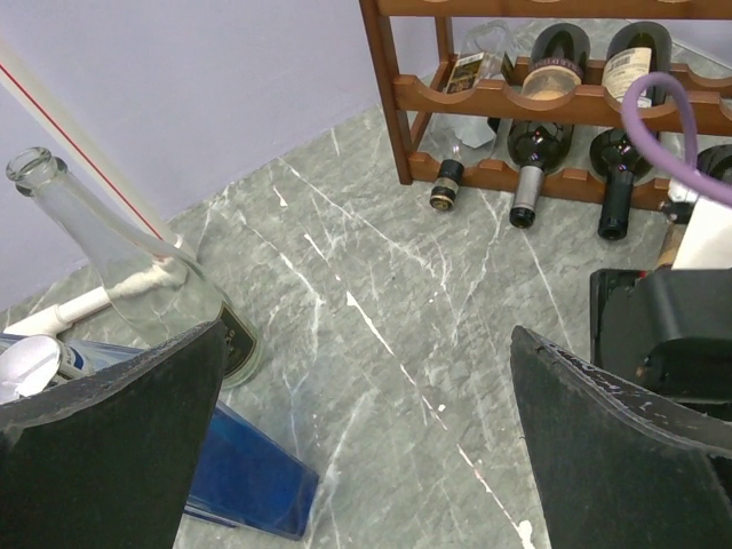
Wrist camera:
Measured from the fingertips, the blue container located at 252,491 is 25 centimeters away.
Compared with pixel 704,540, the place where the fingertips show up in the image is higher.
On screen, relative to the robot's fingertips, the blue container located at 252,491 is lower.
